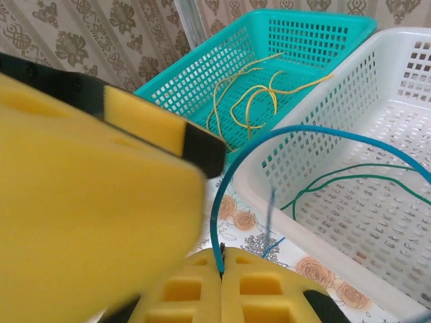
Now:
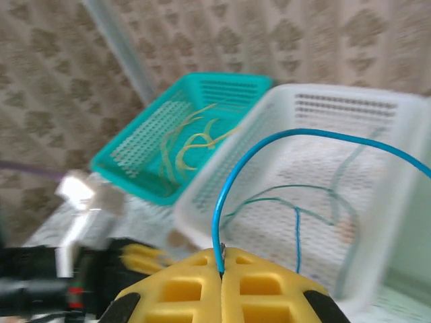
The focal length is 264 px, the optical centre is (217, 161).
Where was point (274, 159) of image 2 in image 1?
[361, 129]
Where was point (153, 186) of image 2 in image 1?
hidden
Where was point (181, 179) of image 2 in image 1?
[234, 137]
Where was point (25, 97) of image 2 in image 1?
[59, 13]
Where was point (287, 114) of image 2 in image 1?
[391, 70]
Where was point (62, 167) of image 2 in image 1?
hidden
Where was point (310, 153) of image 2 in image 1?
[413, 127]
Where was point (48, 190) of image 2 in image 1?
hidden
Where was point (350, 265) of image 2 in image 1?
out of view
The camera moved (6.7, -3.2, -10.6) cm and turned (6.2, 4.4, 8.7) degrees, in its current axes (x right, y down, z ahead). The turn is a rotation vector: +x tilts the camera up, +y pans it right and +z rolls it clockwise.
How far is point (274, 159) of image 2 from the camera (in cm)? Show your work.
In image 1: (361, 129)
Lens distortion: small
Without the rotation = (361, 129) rotated by (-6.2, -4.4, -8.7) degrees = (330, 139)
Disparity in x = 330 - 274 = 56 px
Pixels from centre = 330 - 217 = 113 px
Depth = (focal length · move right - pixels from centre · move ahead) / disparity = (264 · 6.7 - 113 · (-10.6)) / 56 = (1768.8 - (-1197.8)) / 56 = 2966.6 / 56 = 53.0 cm
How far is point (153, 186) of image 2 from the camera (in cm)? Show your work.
In image 1: hidden, so can't triangulate
Estimated depth ≈ 58.4 cm
